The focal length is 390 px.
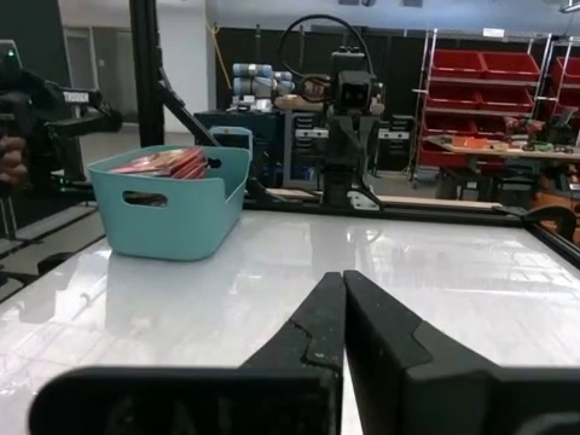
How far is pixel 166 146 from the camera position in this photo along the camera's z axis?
0.736 metres

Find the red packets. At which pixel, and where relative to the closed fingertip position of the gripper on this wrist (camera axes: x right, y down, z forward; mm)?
(162, 162), offset (-197, -98, 460)

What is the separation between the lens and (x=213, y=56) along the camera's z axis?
4.452 metres

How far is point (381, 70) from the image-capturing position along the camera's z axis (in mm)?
4145

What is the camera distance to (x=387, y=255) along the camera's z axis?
1.920 ft

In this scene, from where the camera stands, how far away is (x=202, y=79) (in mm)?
4579

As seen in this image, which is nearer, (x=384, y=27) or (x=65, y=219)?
(x=65, y=219)

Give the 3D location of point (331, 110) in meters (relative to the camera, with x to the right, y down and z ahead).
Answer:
(0.064, -0.163, 0.595)

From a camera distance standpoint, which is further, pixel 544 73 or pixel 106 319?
pixel 544 73

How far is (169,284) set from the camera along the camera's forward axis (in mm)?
479

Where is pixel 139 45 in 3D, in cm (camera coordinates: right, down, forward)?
(-26.4, -30.2, 69.1)

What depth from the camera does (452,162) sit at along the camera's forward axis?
11.793 feet

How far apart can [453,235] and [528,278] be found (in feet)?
0.555

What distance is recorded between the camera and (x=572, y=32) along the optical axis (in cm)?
390.2

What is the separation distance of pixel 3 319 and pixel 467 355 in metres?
0.468

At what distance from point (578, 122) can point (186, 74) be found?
3.964m

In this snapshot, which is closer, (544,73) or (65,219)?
(65,219)

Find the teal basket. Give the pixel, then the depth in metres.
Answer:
(170,212), 0.498 metres

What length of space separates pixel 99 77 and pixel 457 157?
356.4 cm
